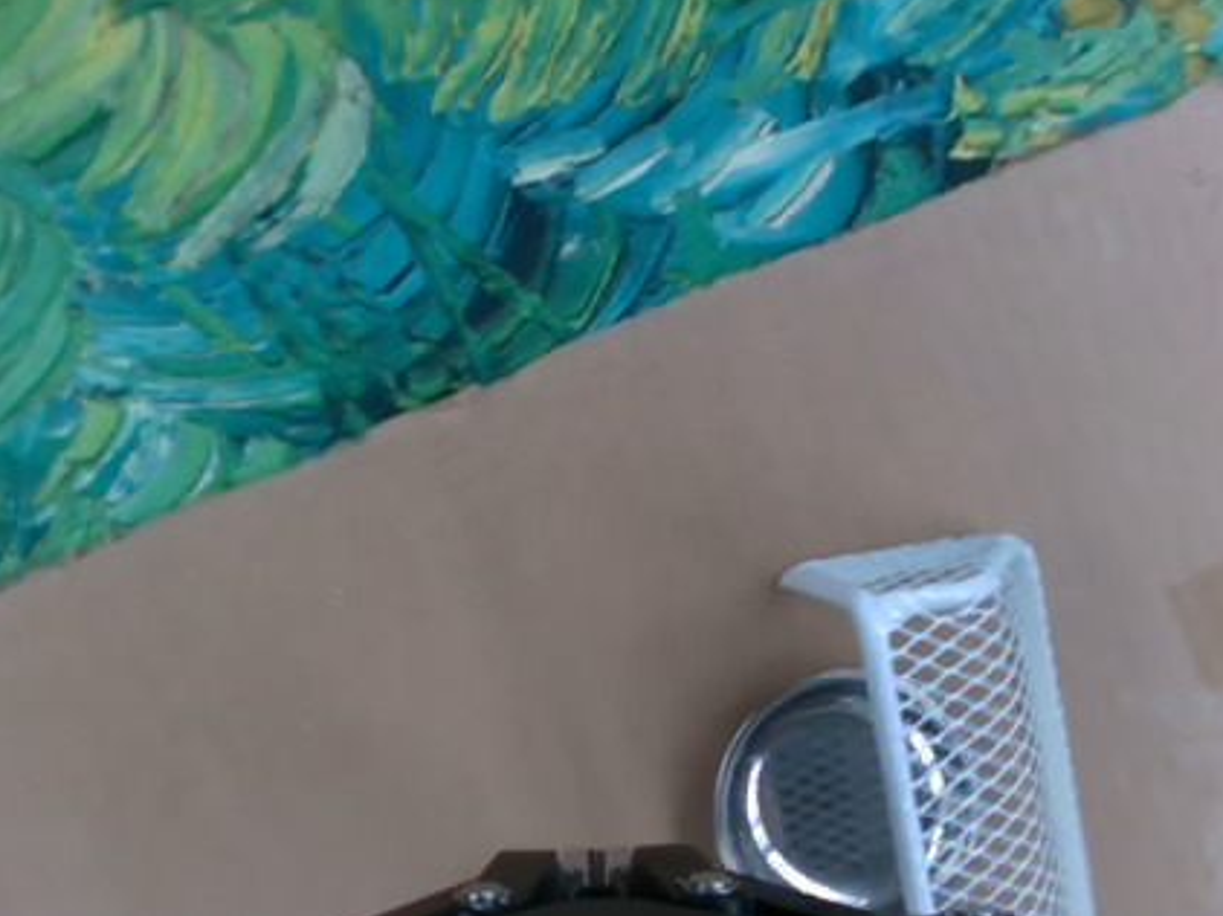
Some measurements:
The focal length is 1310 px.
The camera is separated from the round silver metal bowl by 31 cm.
